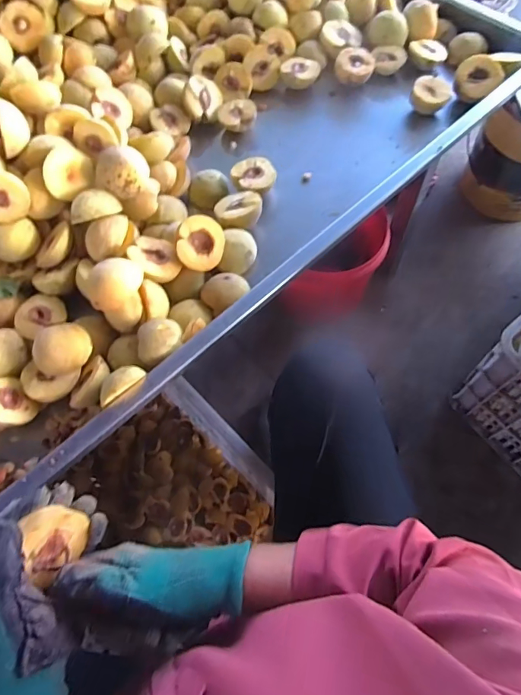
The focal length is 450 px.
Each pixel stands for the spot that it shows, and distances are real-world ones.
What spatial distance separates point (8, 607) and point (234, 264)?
44.4 cm

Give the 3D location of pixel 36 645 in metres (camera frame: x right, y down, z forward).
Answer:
(-0.170, 0.227, 0.346)

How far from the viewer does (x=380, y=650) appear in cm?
25.1

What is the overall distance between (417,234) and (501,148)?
273 mm

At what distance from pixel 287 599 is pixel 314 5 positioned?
954 millimetres

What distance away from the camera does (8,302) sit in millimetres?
596

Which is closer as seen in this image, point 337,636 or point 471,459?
point 337,636

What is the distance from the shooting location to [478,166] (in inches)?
43.56

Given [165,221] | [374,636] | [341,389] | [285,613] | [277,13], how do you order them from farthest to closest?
[277,13] > [165,221] > [341,389] > [285,613] > [374,636]

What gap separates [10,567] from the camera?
0.348 metres

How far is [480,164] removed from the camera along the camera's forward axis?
1.100 metres

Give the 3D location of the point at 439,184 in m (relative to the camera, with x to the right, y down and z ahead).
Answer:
(0.521, -0.474, 1.279)

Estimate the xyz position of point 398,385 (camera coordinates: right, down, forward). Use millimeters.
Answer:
(305, 85, 984)

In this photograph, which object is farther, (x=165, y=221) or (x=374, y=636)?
(x=165, y=221)

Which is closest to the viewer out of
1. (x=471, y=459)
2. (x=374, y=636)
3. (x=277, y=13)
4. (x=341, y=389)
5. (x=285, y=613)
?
(x=374, y=636)

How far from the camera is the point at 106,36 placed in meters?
0.812

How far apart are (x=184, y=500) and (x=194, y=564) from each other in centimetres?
41.5

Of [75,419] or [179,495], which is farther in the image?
[179,495]

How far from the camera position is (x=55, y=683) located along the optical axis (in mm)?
359

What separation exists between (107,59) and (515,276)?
39.93 inches

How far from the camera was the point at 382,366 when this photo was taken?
3.298ft

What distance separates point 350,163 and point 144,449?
0.612 meters

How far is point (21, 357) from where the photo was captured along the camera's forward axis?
570mm
